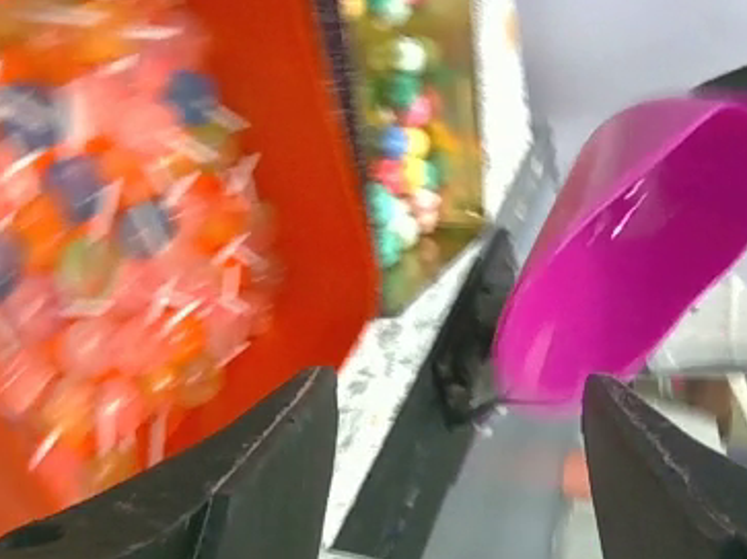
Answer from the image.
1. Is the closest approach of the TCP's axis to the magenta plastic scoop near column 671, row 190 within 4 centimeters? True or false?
false
